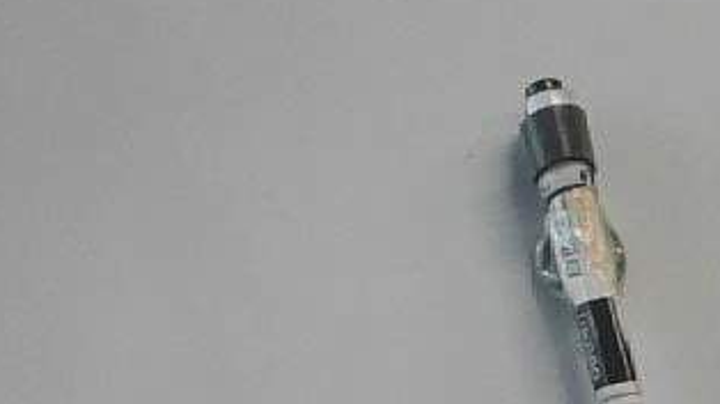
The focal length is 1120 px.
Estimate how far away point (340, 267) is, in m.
0.392
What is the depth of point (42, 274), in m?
0.399
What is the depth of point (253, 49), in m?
0.413
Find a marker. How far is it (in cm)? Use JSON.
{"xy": [578, 251], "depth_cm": 36.2}
